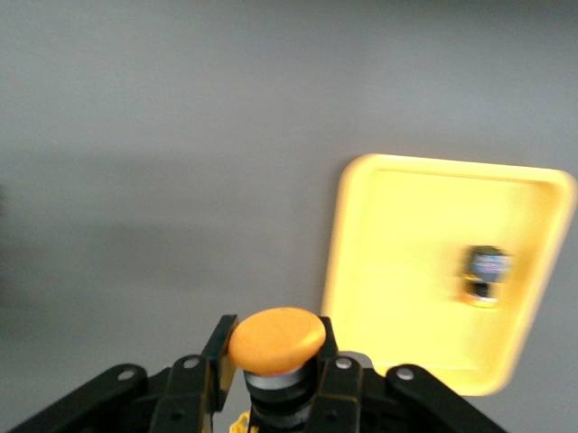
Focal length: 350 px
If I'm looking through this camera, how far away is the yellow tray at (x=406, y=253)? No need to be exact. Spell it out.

Forty-five centimetres.

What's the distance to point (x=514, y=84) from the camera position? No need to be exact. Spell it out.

Thirty-eight centimetres.

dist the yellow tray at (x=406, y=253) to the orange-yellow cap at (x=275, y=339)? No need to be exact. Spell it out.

Thirty-five centimetres.

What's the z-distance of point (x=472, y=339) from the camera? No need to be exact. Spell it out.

Fifty centimetres.

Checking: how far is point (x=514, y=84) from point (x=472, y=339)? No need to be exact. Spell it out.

Thirty-four centimetres.

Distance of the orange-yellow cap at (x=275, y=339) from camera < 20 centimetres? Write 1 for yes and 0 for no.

1

